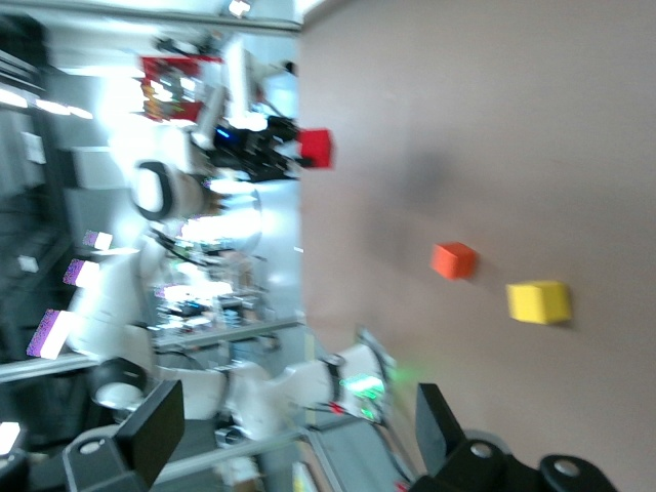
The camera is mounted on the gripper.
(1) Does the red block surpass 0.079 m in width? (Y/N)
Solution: N
